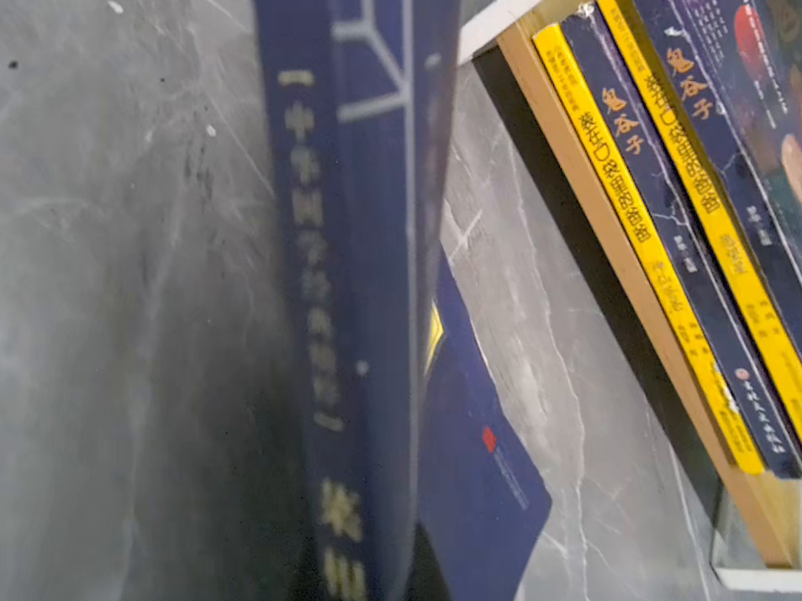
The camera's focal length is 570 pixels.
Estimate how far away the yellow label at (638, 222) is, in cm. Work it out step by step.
True span ~ 20.6 cm
Edges: (545, 29), (758, 473)
Span in pixels = sqrt((758 - 545)**2 + (473 - 29)**2) = 492 px
Distance from the camera = focal length * true span / span in pixels = 570 * 20.6 / 492 = 23.9 cm
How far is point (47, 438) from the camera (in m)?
0.115
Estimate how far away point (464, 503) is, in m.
0.180
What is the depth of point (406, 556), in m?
0.069
